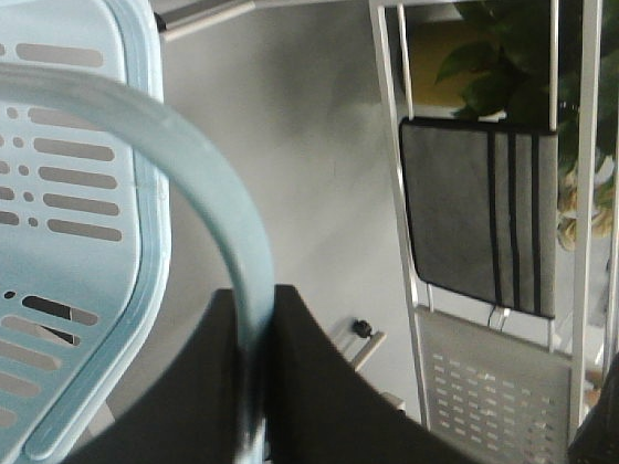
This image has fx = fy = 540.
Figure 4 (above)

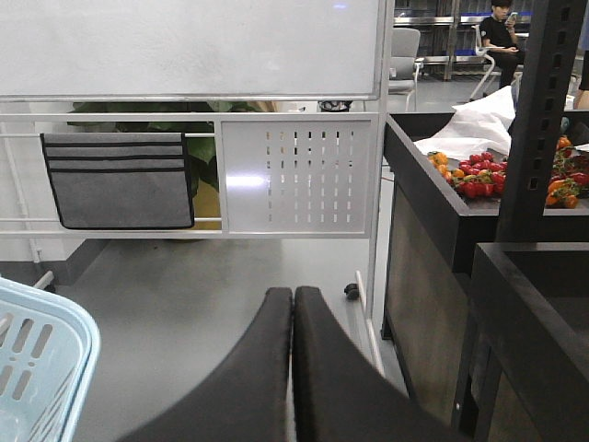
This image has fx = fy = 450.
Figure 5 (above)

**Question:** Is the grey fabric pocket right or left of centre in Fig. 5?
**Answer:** left

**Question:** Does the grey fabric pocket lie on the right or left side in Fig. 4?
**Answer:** right

